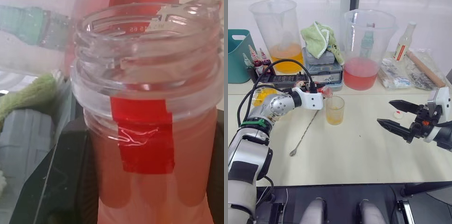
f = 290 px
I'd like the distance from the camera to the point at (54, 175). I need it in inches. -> About 2.5 inches
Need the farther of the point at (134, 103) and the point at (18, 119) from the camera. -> The point at (18, 119)
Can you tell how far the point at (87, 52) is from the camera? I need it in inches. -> About 2.6 inches
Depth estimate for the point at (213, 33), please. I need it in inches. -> About 2.4 inches
